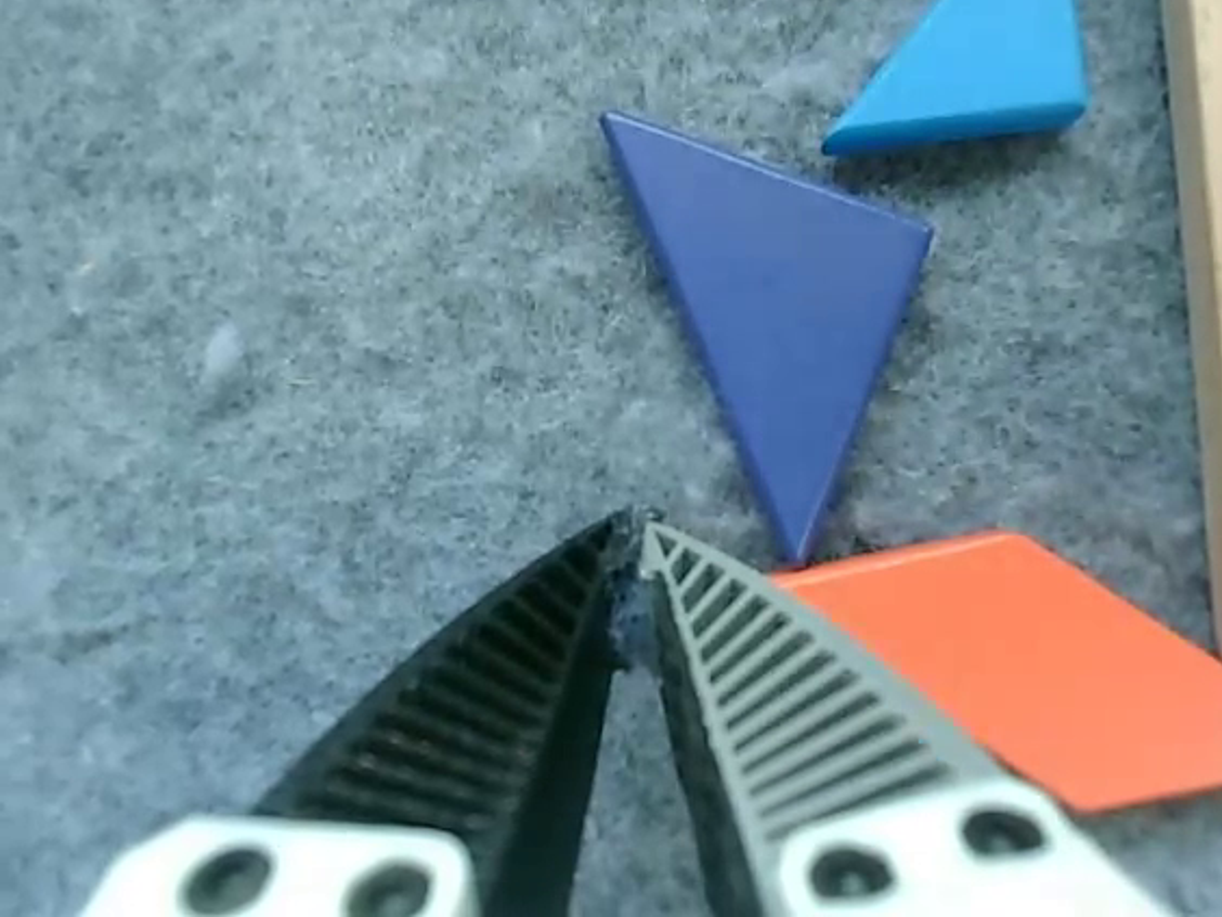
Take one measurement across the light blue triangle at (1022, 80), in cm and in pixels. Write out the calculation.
Physical span ≈ 2.4 cm
Endpoints: (931, 7), (1074, 121)
Span in pixels = √((1074 - 931)² + (121 - 7)²) = 183 px
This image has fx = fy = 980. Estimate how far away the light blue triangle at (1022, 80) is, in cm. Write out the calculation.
Depth = focal length × physical span / span in pixels = 980 × 2.4 / 183 = 12.9 cm
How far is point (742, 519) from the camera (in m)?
0.134
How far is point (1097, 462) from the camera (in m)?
0.131
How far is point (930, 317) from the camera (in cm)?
13.4
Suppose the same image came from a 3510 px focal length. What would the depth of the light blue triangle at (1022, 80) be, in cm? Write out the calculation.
Depth = focal length × physical span / span in pixels = 3510 × 2.4 / 183 = 46.0 cm
